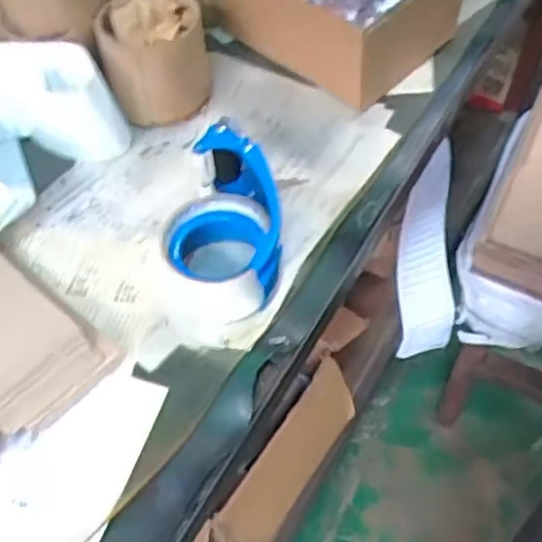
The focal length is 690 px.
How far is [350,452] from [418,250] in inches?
17.06

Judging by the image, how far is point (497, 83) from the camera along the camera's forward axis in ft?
3.94

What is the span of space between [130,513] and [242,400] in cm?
10.3

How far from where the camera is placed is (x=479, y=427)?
1244 millimetres

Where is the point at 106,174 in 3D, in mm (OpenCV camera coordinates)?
(-145, -85, 608)

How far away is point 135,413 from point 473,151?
0.82 m

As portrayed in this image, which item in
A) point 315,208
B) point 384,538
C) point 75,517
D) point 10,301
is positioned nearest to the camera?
point 75,517

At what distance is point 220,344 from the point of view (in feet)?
1.64

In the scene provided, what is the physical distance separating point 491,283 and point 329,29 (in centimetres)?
37.6

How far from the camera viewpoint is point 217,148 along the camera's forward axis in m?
0.55

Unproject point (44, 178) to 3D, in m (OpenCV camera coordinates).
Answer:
(-0.210, -0.085, 0.639)

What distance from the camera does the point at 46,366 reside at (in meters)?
0.47

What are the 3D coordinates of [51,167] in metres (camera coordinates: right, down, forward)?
(-0.201, -0.095, 0.633)

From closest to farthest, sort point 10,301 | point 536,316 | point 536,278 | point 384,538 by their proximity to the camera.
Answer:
point 10,301 → point 536,278 → point 536,316 → point 384,538

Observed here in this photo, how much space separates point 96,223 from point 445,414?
85.6 centimetres

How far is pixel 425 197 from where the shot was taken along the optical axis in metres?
0.92

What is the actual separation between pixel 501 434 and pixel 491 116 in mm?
567

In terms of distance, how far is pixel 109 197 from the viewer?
23.02 inches

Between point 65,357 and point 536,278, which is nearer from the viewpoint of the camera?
point 65,357

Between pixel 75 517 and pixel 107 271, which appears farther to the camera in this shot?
pixel 107 271

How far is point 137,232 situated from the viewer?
563mm

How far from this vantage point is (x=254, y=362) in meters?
0.48

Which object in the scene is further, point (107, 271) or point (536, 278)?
point (536, 278)
